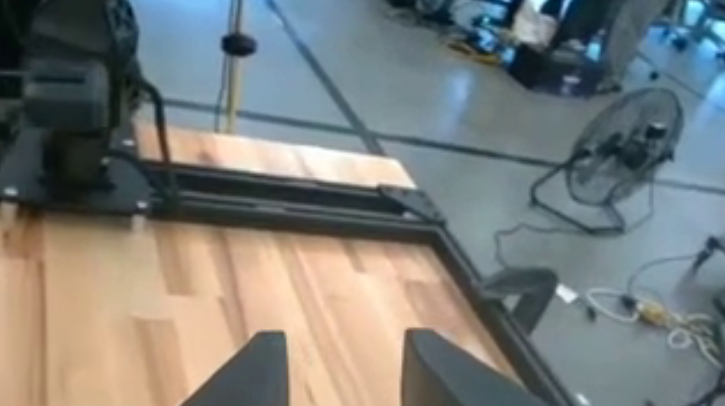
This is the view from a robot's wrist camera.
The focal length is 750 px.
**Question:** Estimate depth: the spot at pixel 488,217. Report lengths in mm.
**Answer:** 2949 mm.

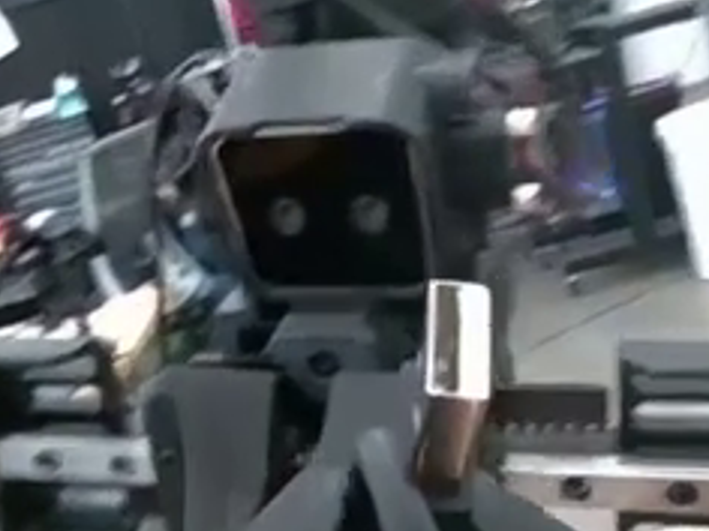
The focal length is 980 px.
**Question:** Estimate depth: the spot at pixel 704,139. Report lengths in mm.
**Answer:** 3651 mm.

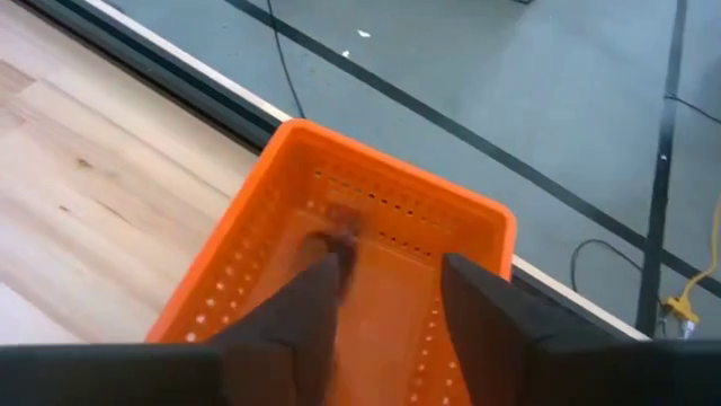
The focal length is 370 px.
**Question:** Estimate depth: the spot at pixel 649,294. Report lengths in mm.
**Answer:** 1330 mm.

